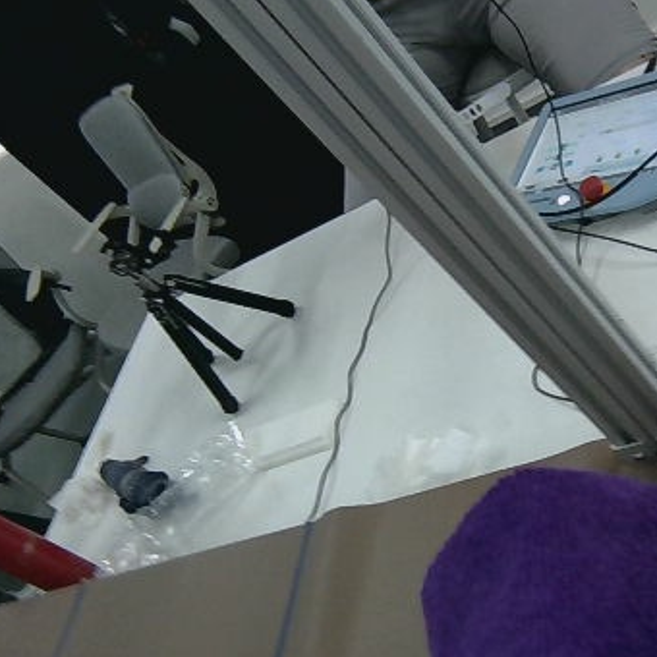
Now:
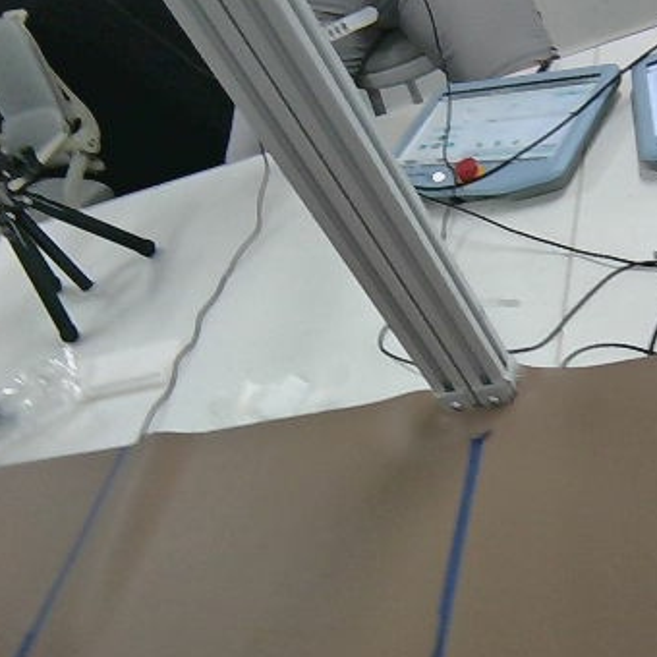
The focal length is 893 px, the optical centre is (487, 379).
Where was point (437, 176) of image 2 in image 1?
[562, 199]
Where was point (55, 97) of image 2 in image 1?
[170, 163]
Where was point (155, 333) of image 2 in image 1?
[311, 395]
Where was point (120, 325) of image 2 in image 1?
[276, 390]
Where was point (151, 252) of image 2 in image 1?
[291, 312]
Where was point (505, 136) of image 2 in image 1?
[625, 146]
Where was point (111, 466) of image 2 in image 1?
[300, 544]
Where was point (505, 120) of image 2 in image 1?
[621, 129]
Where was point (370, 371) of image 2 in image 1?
[529, 415]
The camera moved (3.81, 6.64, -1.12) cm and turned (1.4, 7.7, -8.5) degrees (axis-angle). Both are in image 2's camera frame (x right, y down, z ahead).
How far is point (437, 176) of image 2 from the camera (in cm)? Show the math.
In image 1: (562, 199)
Lens distortion: small
With the camera's turn undone = (562, 199) rotated by (-1.4, -7.7, 8.5) degrees = (466, 226)
Parallax in y = 226 - 176 = 50 px
Pixels from centre = 226 - 379 = -153 px
Depth = (focal length × move down - pixels from centre × move ahead) / parallax = (893 × 6.64 - (-153) × (-1.12)) / 50 = (5929.52 - 171.36) / 50 = 5758.16 / 50 = 115.2 cm
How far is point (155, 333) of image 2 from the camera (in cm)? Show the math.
In image 1: (311, 395)
Lens distortion: small
With the camera's turn undone = (311, 395) rotated by (-1.4, -7.7, 8.5) degrees = (180, 381)
Parallax in y = 381 - 333 = 48 px
Pixels from centre = 381 - 379 = 2 px
Depth = (focal length × move down - pixels from centre × move ahead) / parallax = (893 × 6.64 - 2 × (-1.12)) / 48 = (5929.52 - (-2.24)) / 48 = 5931.76 / 48 = 123.6 cm
